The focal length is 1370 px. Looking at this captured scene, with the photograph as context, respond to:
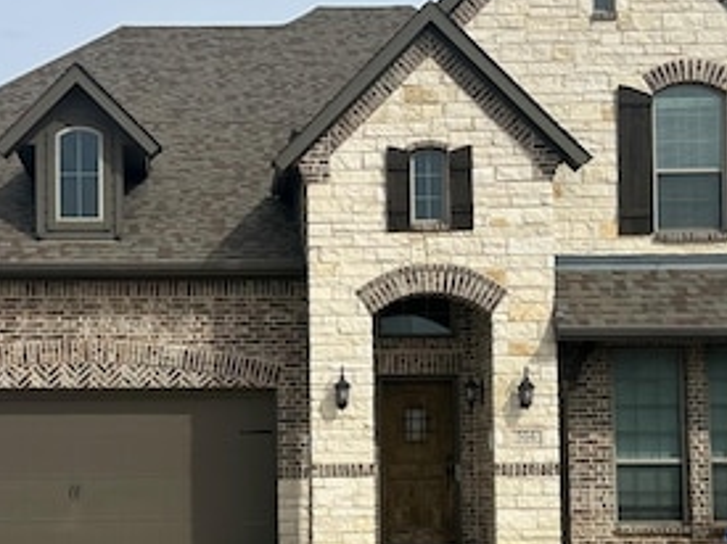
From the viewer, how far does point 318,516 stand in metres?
17.5

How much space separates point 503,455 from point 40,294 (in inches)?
257

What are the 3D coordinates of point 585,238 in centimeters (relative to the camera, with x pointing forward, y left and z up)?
(1958, -309, 44)

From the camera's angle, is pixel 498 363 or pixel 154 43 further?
pixel 154 43

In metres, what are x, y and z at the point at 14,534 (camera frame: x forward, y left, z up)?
(17.96, 4.70, -3.54)

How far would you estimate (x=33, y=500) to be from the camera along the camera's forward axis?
18.1 m

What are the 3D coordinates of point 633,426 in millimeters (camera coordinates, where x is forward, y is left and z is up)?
(19085, -3690, -2136)

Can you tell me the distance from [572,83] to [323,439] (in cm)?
634

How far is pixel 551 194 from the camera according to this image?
1852 centimetres

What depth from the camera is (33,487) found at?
18.1 meters

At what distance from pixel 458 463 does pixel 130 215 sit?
581cm

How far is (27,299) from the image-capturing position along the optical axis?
18.2 metres

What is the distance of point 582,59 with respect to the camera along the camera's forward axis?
1996 cm

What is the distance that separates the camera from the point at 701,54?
65.9 ft

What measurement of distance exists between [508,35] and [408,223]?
3528 millimetres

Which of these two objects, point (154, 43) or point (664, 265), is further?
point (154, 43)

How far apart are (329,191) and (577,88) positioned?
13.8ft

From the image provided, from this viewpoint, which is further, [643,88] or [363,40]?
[363,40]

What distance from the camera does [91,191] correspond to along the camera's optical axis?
19.0 m

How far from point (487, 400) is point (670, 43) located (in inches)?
231

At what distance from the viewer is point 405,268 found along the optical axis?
18.1 metres
